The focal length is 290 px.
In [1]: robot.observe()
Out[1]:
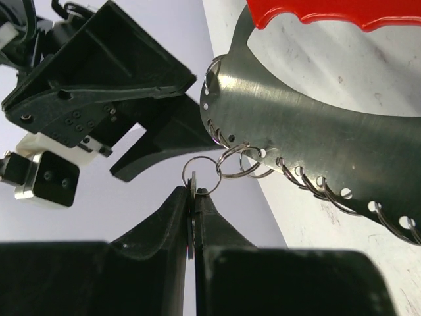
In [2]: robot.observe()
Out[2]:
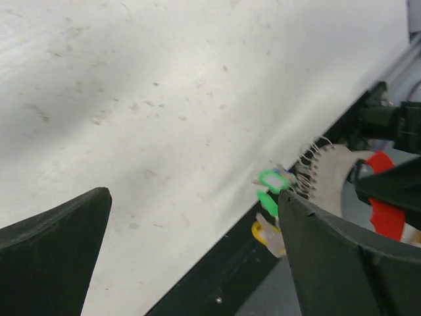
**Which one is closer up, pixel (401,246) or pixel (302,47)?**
pixel (401,246)

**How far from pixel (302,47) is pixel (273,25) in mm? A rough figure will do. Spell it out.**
sixty-nine millimetres

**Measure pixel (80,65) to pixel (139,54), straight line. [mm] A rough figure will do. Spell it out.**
fifty-six millimetres

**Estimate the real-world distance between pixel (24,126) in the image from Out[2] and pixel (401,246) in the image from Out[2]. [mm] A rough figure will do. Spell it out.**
two hundred sixty-two millimetres

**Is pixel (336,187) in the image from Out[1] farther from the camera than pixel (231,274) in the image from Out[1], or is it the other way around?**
pixel (336,187) in the image from Out[1]

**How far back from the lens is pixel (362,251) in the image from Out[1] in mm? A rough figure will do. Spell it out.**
two hundred fifty-one millimetres

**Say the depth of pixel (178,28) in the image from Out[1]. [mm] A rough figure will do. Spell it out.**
seven hundred eight millimetres

